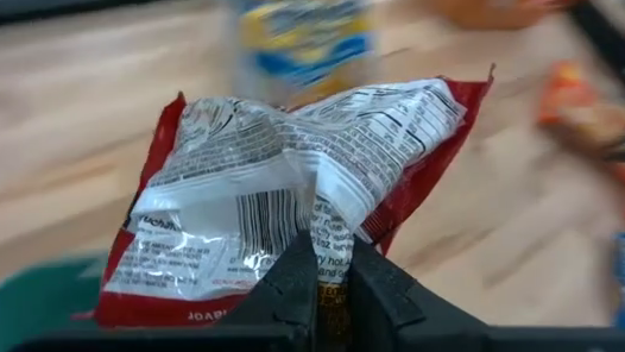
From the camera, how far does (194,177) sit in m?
0.116

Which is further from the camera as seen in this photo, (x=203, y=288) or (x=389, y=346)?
(x=203, y=288)

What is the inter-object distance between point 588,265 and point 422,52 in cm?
30.6

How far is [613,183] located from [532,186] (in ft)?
0.460

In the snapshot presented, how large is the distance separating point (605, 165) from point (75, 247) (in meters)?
0.608

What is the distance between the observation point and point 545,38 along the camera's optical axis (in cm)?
59.0

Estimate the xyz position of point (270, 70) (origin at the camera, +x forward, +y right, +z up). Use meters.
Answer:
(0.312, -0.035, 0.085)

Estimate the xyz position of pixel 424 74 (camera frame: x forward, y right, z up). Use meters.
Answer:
(0.470, 0.134, 0.122)

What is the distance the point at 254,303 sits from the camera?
2.54 inches

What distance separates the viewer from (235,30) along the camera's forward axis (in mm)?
310

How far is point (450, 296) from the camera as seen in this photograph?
0.359 metres

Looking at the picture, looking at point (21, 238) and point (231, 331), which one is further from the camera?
point (21, 238)

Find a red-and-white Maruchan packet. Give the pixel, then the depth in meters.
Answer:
(289,189), 0.108 meters

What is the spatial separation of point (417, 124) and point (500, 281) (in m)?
0.330

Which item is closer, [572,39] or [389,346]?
[389,346]

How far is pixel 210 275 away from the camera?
0.350 feet

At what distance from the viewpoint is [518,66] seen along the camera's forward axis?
21.29 inches

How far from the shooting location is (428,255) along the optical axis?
1.207ft
